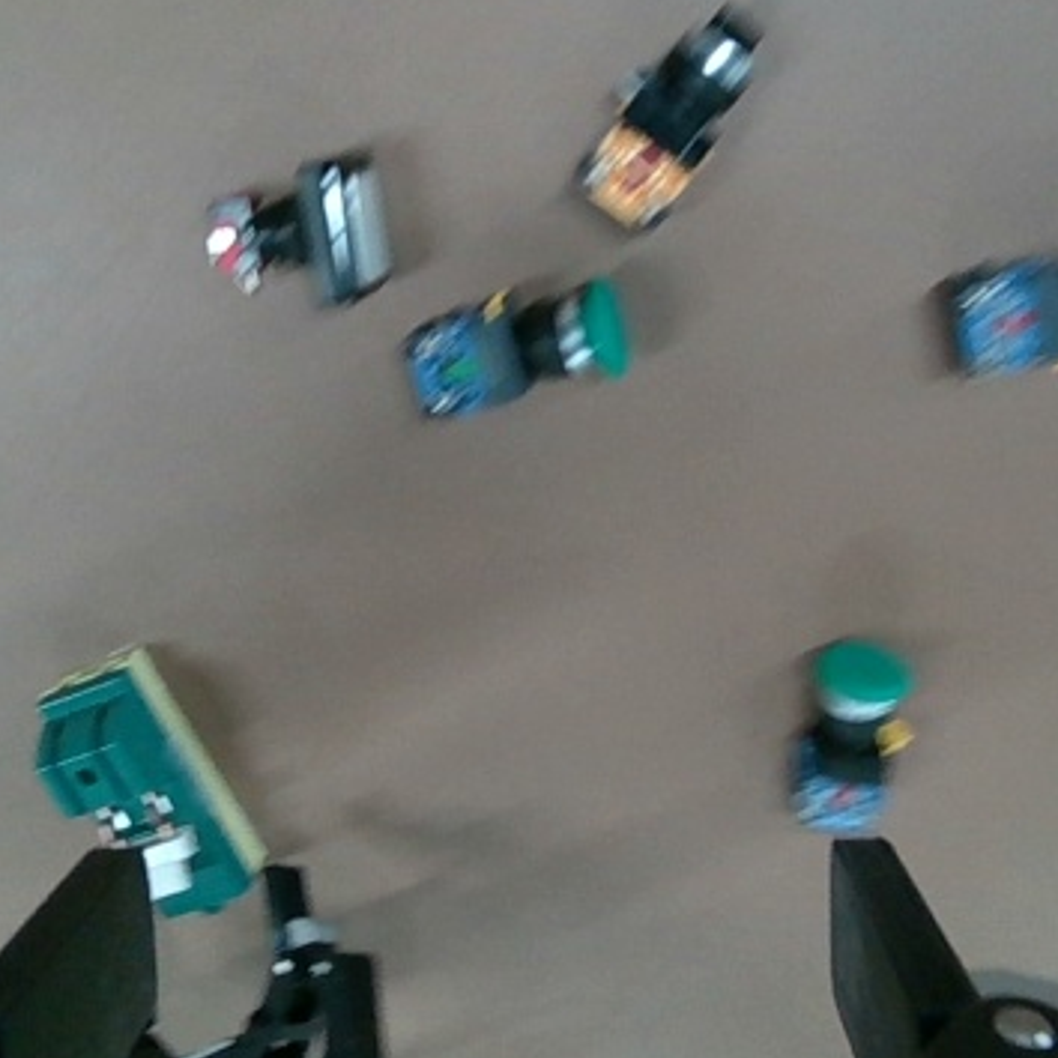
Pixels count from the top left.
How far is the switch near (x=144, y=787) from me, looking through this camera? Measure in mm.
Approx. 482 millimeters
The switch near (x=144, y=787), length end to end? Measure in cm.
Approx. 12.2 centimeters
